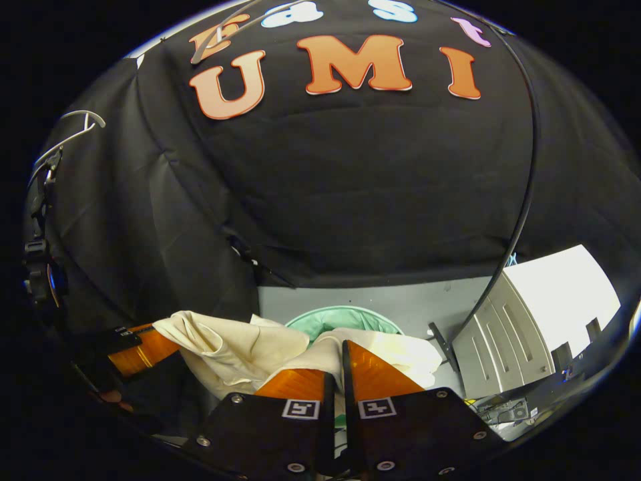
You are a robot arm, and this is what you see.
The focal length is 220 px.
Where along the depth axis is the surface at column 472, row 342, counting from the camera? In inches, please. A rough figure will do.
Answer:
21 in.
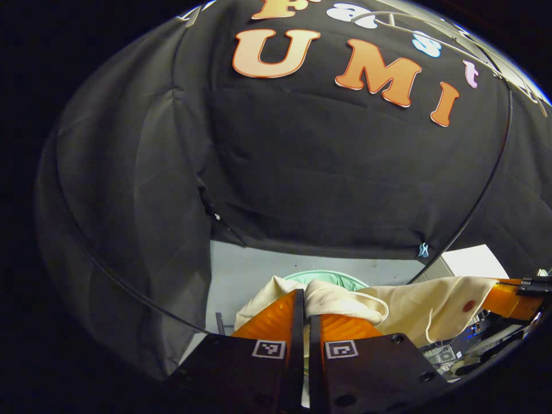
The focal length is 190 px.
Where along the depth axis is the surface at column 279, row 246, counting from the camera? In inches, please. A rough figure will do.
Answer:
44 in.
